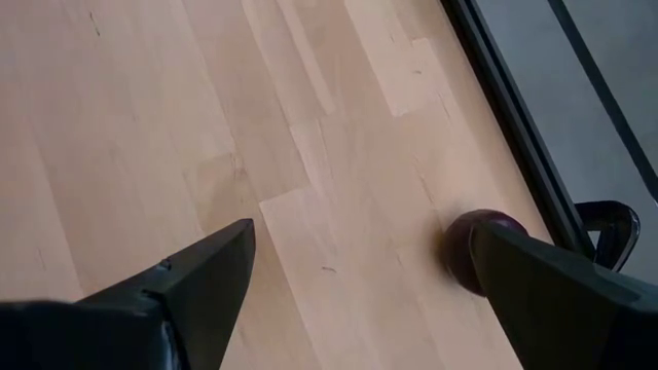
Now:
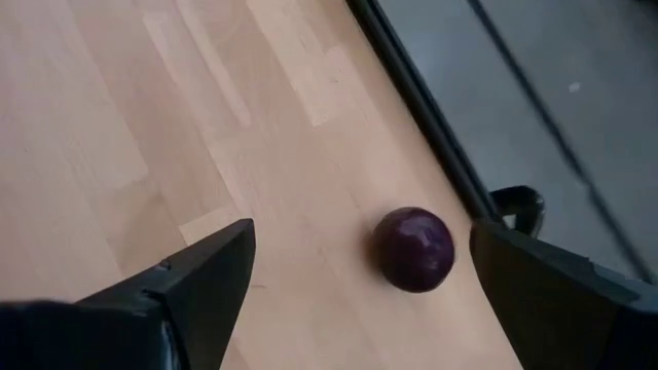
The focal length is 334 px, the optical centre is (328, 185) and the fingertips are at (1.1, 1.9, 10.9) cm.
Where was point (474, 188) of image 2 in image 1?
[557, 198]
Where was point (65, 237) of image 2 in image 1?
[159, 199]
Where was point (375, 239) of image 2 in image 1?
[447, 239]
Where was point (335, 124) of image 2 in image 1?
[415, 116]
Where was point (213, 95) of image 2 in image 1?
[299, 79]
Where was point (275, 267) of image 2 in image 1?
[344, 254]
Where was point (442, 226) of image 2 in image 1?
[522, 233]
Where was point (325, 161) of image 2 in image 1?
[402, 153]
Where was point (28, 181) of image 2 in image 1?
[132, 145]
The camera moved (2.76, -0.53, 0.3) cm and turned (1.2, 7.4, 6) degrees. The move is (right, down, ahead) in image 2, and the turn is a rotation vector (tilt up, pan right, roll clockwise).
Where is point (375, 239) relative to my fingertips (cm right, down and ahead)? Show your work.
In image 1: (447, 239)
Lens distortion: small
With the camera's turn undone = (447, 239) rotated by (-1.2, -7.4, -6) degrees = (406, 234)
Disparity in x = 406 - 375 = 31 px
Pixels from centre = 406 - 328 = 78 px
Depth = (focal length * move right - pixels from centre * move ahead) / disparity = (334 * 2.76 - 78 * 0.3) / 31 = (921.84 - 23.4) / 31 = 898.44 / 31 = 29.0 cm
Right of the camera = (x - centre x) * depth / focal length = (375 - 328) * 29.0 / 334 = 4.1 cm
Down from the camera = (y - centre y) * depth / focal length = (239 - 185) * 29.0 / 334 = 4.7 cm
From the fingertips = (right, down, depth) - fingertips = (4.1, 4.7, 29.0) - (1.1, 1.9, 10.9) = (3.0, 2.8, 18.1) cm
If I closed now, would that point be between the fingertips? no
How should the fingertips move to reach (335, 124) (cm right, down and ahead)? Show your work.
In image 1: (415, 116)
Lens distortion: small
With the camera's turn undone = (415, 116) rotated by (-1.2, -7.4, -6) degrees = (363, 119)
Disparity in x = 363 - 335 = 28 px
Pixels from centre = 363 - 328 = 35 px
Depth = (focal length * move right - pixels from centre * move ahead) / disparity = (334 * 2.76 - 35 * 0.3) / 28 = (921.84 - 10.5) / 28 = 911.34 / 28 = 32.5 cm
Right of the camera = (x - centre x) * depth / focal length = (335 - 328) * 32.5 / 334 = 0.7 cm
Down from the camera = (y - centre y) * depth / focal length = (124 - 185) * 32.5 / 334 = -5.9 cm
From the fingertips = (right, down, depth) - fingertips = (0.7, -5.9, 32.5) - (1.1, 1.9, 10.9) = (-0.4, -7.8, 21.6) cm
If I closed now, would that point be between the fingertips? no
